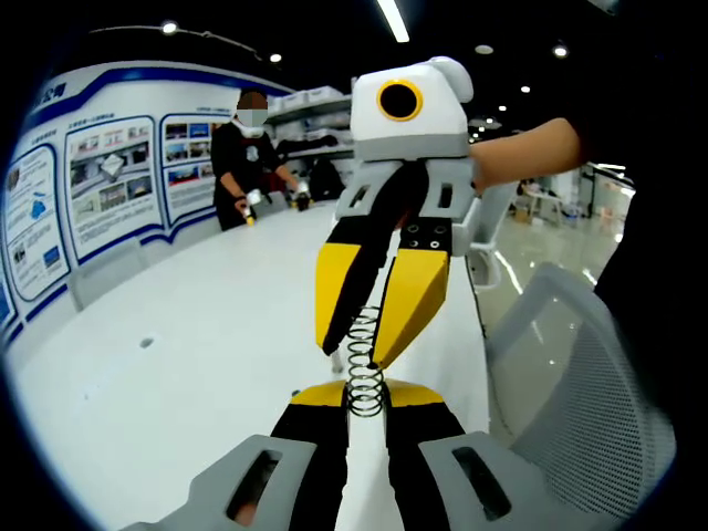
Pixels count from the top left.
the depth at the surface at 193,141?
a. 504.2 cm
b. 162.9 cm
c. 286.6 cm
b
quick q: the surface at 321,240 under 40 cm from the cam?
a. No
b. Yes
a
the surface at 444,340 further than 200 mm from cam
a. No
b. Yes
b
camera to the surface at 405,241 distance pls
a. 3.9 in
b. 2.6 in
a
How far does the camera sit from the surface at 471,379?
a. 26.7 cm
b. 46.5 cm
a
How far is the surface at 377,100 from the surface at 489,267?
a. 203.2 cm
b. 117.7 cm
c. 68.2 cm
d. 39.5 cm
b
